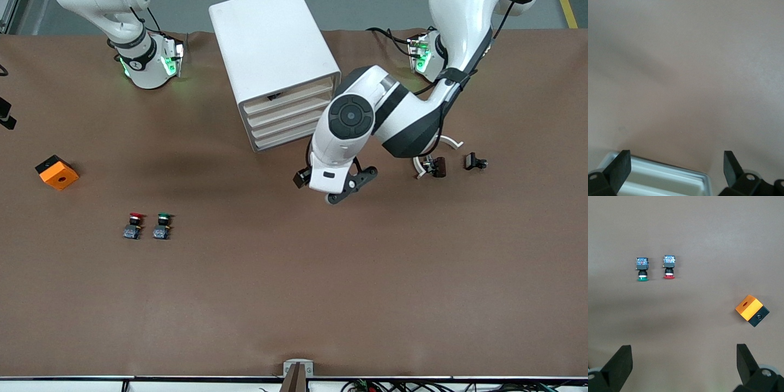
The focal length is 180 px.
<question>would 80 cm of forward travel leave the gripper short of the orange block at (751, 309)
A) No B) Yes</question>
<answer>A) No</answer>
<question>Is the target, the orange block at (751, 309), left or right of where the fingers are?
A) right B) left</question>
<answer>A) right</answer>
